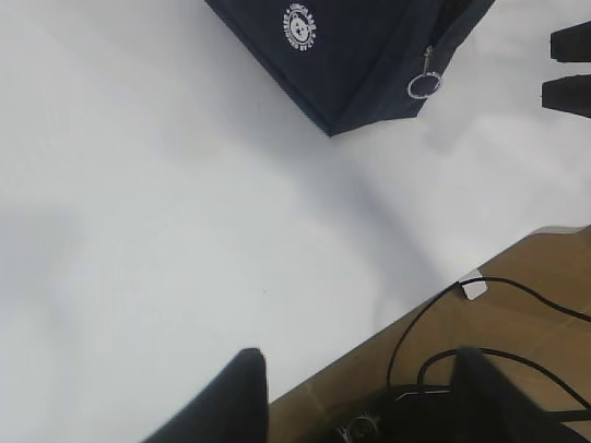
Check the distance from my fingertips to the bag at pixel <362, 49>. Report lengths in cm.
32.5 centimetres.
